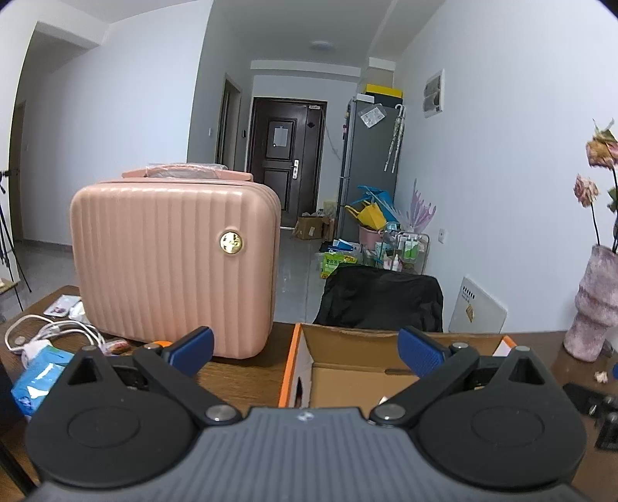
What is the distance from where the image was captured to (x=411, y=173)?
237.4 cm

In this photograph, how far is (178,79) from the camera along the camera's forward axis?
2077 mm

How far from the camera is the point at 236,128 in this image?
3.630 meters

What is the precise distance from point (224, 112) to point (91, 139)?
171.2 centimetres

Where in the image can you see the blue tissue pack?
[37,377]

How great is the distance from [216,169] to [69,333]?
0.371 metres

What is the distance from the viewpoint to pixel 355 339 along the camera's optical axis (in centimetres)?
37.9

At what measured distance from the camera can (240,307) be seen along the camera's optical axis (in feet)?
1.132

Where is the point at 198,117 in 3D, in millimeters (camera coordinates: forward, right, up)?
(2381, -1029, 1339)

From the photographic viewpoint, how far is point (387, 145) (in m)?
2.698

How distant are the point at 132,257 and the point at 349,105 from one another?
2.916 metres

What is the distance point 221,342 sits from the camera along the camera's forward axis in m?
0.360

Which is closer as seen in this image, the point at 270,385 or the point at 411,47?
the point at 270,385

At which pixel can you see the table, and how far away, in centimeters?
[240, 379], 35.2 centimeters

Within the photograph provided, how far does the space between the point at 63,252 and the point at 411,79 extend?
4366 mm

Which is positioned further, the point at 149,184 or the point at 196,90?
the point at 196,90

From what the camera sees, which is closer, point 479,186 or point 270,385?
point 270,385

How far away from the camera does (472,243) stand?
4.405ft

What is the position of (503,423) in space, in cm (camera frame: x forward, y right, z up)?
(4.6, 4.5, -3.8)
